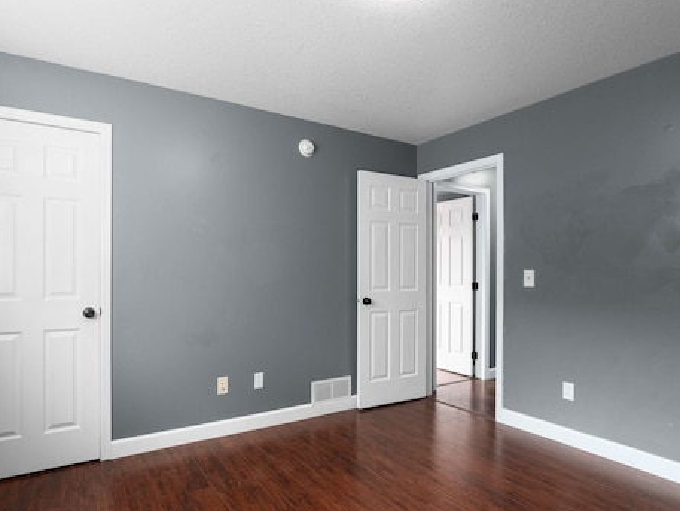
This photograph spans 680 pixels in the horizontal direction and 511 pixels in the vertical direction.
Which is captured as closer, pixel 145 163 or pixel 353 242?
pixel 145 163

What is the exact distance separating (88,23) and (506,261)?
3.26 meters

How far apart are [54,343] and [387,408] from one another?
2.70 meters

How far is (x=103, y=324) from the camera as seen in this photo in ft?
8.11

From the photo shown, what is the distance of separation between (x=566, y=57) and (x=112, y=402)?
3552mm

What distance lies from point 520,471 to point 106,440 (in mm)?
2616

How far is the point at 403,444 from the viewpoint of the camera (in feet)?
9.48

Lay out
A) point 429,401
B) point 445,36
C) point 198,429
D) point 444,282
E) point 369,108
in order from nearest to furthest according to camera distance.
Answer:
point 445,36 < point 198,429 < point 369,108 < point 429,401 < point 444,282

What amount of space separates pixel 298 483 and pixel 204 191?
80.6 inches

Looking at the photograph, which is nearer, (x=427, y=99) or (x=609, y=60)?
(x=609, y=60)

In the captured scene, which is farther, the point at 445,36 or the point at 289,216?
the point at 289,216

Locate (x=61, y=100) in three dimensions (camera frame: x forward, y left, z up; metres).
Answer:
(2.43, 1.74, 0.96)

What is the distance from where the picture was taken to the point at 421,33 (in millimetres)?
2305

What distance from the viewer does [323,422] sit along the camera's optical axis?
129 inches

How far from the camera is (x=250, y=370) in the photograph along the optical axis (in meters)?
3.08

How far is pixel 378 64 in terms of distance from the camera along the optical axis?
2630 mm

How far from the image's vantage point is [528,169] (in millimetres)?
3350

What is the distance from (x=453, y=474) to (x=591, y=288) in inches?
62.2

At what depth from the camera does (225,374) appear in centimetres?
295

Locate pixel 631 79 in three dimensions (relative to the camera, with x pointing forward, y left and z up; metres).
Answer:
(2.82, -1.83, 1.10)

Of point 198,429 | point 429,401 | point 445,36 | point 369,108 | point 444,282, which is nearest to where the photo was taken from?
point 445,36

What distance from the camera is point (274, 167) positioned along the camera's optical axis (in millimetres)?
3291

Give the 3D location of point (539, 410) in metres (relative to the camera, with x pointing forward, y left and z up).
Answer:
(3.18, -1.49, -1.18)
